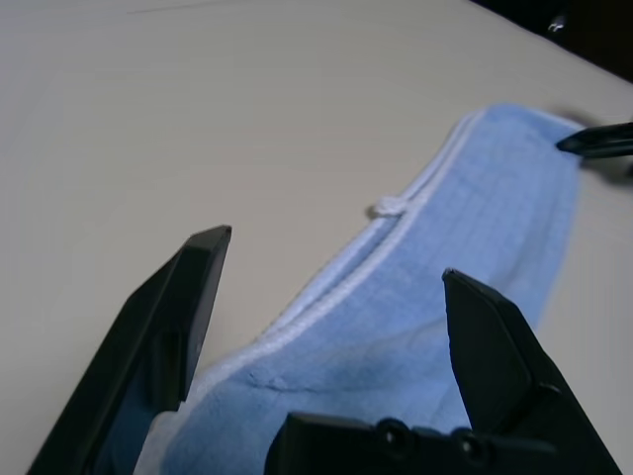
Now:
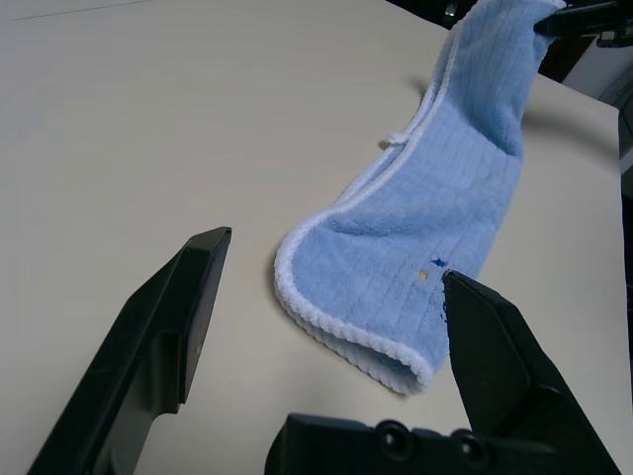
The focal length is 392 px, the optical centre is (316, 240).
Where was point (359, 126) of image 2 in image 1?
[345, 181]
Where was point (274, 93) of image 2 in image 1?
[238, 131]
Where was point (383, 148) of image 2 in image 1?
[370, 218]
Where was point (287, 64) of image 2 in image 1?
[267, 87]
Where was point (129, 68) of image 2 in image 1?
[52, 96]
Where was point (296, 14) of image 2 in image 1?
[298, 15]
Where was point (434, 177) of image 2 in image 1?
[433, 274]
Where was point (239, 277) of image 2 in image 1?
hidden
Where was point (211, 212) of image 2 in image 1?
[87, 337]
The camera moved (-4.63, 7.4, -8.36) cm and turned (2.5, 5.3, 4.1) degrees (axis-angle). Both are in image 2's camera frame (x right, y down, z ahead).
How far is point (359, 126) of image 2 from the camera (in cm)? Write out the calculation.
In image 1: (345, 181)
Lens distortion: small
Without the rotation = (345, 181) rotated by (-2.5, -5.3, -4.1) degrees = (305, 198)
Disparity in y = 198 - 126 = 72 px
Pixels from centre = 198 - 240 = -42 px
Depth = (focal length * move down - pixels from centre * move ahead) / disparity = (392 * 7.4 - (-42) * (-8.36)) / 72 = (2900.8 - 351.12) / 72 = 2549.68 / 72 = 35.4 cm
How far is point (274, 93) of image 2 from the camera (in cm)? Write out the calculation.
In image 1: (238, 131)
Lens distortion: small
Without the rotation = (238, 131) rotated by (-2.5, -5.3, -4.1) degrees = (193, 154)
Disparity in x = 193 - 274 = -81 px
Pixels from centre = 193 - 316 = -123 px
Depth = (focal length * move right - pixels from centre * move ahead) / disparity = (392 * (-4.63) - (-123) * (-8.36)) / (-81) = (-1814.96 - 1028.28) / (-81) = -2843.24 / (-81) = 35.1 cm
